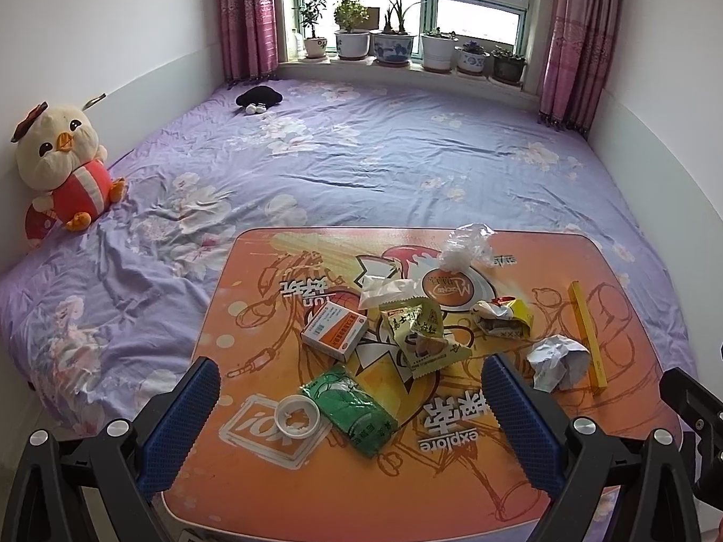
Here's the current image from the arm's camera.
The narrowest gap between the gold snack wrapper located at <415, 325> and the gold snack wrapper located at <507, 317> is 0.04 meters.
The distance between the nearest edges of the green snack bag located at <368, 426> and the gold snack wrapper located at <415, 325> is 0.04 meters.
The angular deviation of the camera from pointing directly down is 44°.
